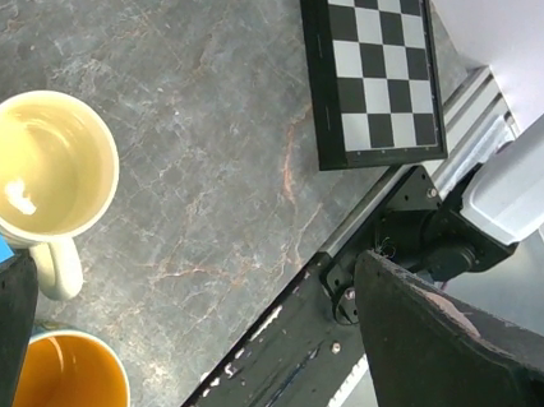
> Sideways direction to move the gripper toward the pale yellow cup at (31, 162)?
left
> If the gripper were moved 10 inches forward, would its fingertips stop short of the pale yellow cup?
no
